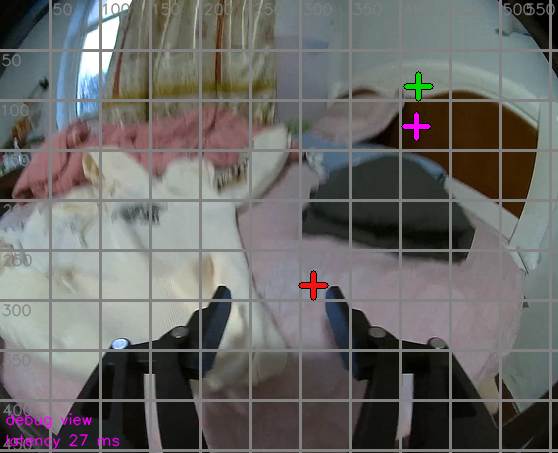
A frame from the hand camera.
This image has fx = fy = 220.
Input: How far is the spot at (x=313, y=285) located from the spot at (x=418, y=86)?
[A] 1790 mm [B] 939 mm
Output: [B] 939 mm
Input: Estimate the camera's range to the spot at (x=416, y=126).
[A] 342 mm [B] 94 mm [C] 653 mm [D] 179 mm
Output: [C] 653 mm
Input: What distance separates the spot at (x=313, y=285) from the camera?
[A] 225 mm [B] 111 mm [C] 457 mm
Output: [A] 225 mm
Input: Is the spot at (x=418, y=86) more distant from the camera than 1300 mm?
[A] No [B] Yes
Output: [A] No
